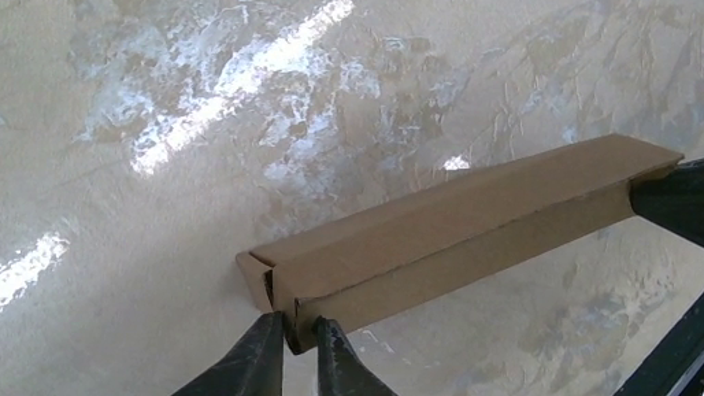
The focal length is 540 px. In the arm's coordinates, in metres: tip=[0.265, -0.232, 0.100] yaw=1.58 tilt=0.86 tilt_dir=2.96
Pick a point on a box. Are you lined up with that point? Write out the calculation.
Box: pixel (365, 267)
Spot straight below the gripper: (298, 325)
Error right in the picture: about 0.020 m
Error up in the picture: about 0.016 m
Picture right, in the arm's axes = (cos(yaw), sin(yaw)) = (cos(1.58), sin(1.58)) = (-0.009, 1.000)
Picture up, in the arm's axes = (-sin(yaw), cos(yaw)) = (-1.000, -0.009)
Move = error right * picture right + error up * picture up = 0.020 * (-0.009, 1.000) + 0.016 * (-1.000, -0.009) = (-0.016, 0.020) m
Goal = tip + move = (0.265, -0.232) + (-0.016, 0.020) = (0.249, -0.212) m
Distance to move = sqrt((-0.016)^2 + 0.020^2) = 0.026 m
Lined up (within 0.02 m)? 0.026 >= 0.02, so no
